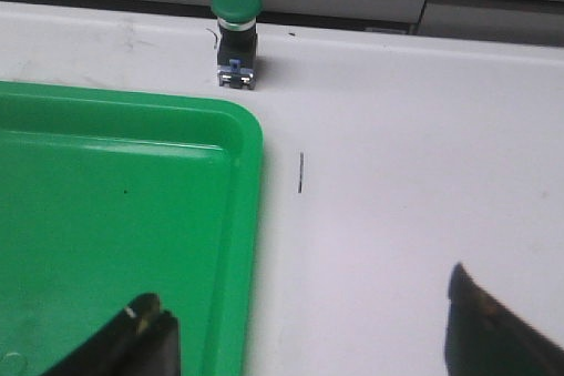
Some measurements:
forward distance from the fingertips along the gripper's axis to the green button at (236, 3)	324 mm
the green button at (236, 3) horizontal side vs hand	left
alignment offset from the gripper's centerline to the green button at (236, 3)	left 51 mm, then up 51 mm
